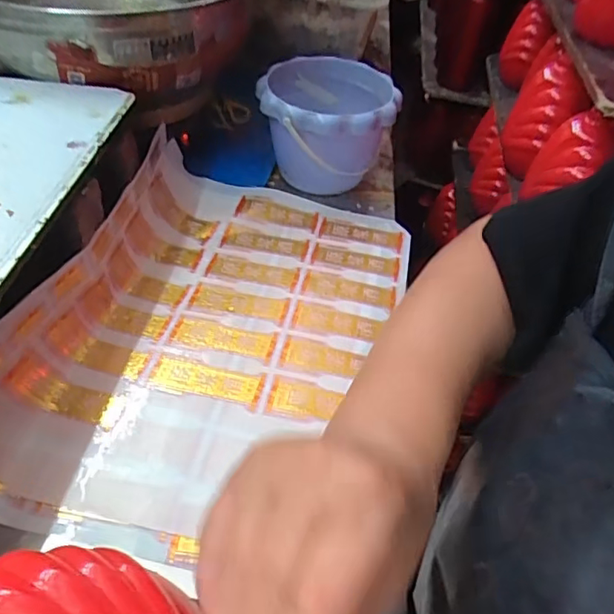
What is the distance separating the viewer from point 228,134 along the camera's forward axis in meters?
0.76

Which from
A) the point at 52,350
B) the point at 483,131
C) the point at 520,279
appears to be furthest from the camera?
the point at 483,131

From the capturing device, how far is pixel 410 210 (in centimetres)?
148.2

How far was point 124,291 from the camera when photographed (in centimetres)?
51.5

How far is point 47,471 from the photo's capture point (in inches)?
15.41

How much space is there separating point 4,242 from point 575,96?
2.048 ft

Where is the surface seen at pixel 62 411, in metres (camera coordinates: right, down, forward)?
(-0.189, 0.081, 0.424)

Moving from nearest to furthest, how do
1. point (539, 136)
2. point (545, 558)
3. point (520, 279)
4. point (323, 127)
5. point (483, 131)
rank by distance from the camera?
point (545, 558) < point (520, 279) < point (323, 127) < point (539, 136) < point (483, 131)

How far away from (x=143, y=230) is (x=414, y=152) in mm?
857

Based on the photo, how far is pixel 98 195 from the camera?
1.491 ft

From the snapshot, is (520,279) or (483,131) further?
(483,131)

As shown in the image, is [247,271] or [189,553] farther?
[247,271]

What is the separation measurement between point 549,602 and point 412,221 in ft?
4.47

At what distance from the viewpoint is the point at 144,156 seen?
557mm

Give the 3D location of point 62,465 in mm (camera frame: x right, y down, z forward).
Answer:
(-176, 114, 397)

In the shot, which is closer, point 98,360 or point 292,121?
point 98,360

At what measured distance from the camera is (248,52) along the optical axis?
756mm

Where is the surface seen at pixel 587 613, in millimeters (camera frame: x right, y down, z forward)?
(98, 107, 192)

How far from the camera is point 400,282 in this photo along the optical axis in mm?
570

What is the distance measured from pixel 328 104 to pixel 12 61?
364 millimetres

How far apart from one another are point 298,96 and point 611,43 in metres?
0.35

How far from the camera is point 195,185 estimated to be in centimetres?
63.5

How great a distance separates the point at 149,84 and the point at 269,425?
353 millimetres
